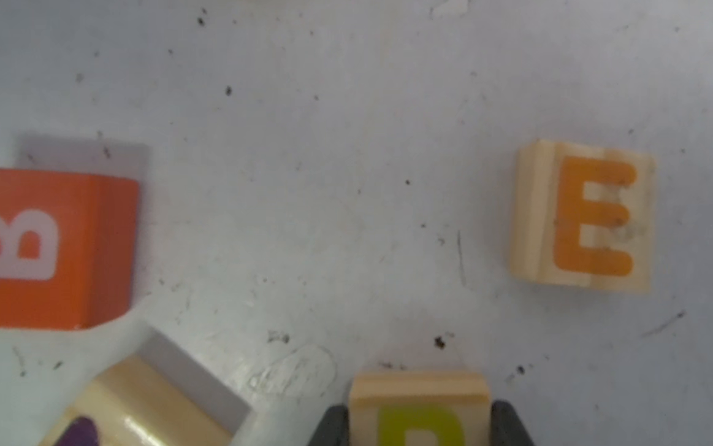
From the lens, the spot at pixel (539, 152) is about 86 millimetres away.
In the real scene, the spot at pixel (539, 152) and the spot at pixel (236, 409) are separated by 89 millimetres, point to point.
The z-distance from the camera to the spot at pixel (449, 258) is 101 millimetres.
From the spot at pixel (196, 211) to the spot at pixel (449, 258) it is 62 millimetres.
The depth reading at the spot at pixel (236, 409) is 104 millimetres.
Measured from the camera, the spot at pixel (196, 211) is 105 millimetres away.
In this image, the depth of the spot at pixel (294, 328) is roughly 104 millimetres.
